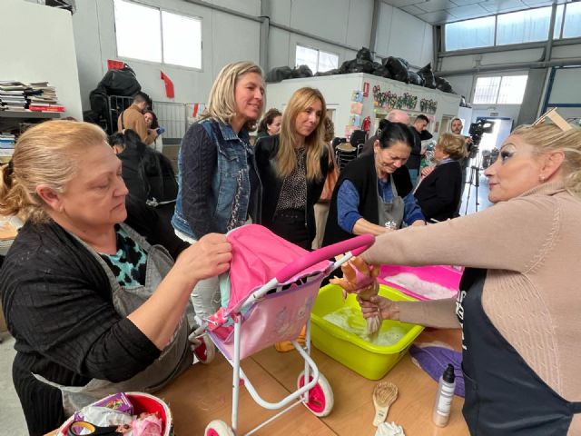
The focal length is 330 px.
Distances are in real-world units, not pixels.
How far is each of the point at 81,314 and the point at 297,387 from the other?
26.3 inches

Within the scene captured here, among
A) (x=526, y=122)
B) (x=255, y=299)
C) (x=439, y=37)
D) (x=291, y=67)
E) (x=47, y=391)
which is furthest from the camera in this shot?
(x=439, y=37)

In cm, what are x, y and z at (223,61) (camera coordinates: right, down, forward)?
(-151, -354, 749)

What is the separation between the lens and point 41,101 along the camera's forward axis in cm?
365

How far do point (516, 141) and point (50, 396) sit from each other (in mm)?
1514

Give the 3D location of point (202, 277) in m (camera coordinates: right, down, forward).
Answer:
(-0.21, 0.14, 0.79)

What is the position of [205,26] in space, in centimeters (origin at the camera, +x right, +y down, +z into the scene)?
(-179, -403, 698)

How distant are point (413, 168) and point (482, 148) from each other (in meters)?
9.05

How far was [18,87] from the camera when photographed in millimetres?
3428

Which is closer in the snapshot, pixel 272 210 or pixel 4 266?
pixel 4 266

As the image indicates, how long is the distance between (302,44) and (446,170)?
7045 mm

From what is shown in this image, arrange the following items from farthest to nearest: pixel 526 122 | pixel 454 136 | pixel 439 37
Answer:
pixel 439 37, pixel 526 122, pixel 454 136

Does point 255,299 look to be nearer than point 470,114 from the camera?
Yes

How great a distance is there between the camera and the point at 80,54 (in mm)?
5543

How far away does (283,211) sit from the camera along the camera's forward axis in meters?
2.28

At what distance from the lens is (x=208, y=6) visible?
6.90 meters

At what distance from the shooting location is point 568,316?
0.75m

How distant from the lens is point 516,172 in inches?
37.4

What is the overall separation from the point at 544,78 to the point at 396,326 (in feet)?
41.5

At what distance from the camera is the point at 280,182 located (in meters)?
2.24

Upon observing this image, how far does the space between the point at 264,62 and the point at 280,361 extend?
815 cm

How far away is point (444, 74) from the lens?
1262 cm

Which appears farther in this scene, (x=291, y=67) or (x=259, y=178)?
(x=291, y=67)
